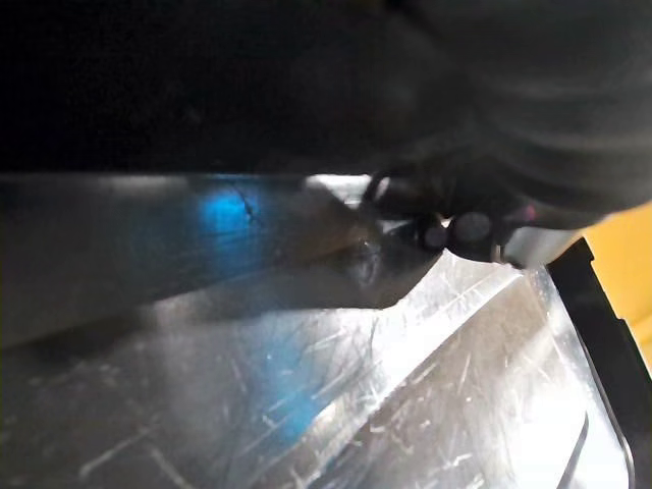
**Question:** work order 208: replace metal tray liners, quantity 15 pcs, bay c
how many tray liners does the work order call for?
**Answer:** it calls for 15 pcs.

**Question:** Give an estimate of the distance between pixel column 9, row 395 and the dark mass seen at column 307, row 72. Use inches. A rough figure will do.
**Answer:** About 2 in apart.

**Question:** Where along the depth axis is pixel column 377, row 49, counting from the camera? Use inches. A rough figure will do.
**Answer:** 2 in from the camera.

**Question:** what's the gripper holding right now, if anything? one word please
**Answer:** unclear

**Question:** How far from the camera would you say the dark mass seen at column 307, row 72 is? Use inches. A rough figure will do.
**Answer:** Roughly 2 in from the viewpoint.

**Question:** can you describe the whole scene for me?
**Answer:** it's a close-up of a shiny, silvery metal surface with a big dark shape covering the top of the view. there are blue glows on the metal and a bright glare toward the lower right. a black edge and a patch of yellow show up at the right side.

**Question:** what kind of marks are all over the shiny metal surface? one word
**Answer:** scratches

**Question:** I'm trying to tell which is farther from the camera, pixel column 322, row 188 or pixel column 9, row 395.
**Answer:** Farther: pixel column 322, row 188

